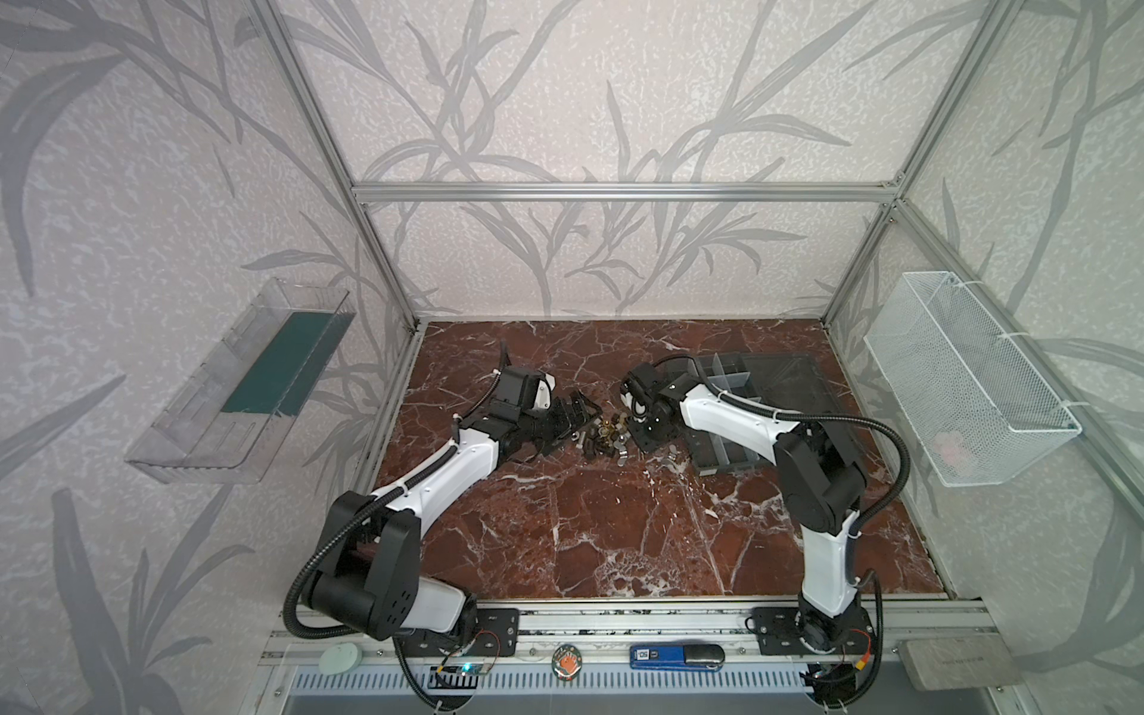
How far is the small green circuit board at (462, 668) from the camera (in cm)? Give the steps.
Actual span ≈ 10.5 cm
Opposite edges: (429, 668), (494, 668)
Span in pixels = 494 - 429 = 65 px
Focal length ≈ 440 px
Distance = focal length * actual span / span in pixels = 440 * 10.5 / 65 = 71.1 cm
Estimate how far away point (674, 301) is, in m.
1.25
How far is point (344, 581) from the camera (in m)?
0.43
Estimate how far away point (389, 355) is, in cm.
118.5
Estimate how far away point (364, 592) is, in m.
0.43
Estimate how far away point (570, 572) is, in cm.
82.1
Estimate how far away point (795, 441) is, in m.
0.52
